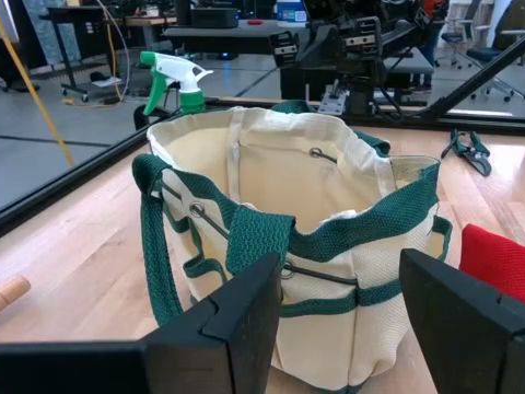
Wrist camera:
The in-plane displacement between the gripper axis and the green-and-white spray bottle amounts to 17.6 cm to the left and 5.9 cm up.
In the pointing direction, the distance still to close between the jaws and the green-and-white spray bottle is 37.9 cm.
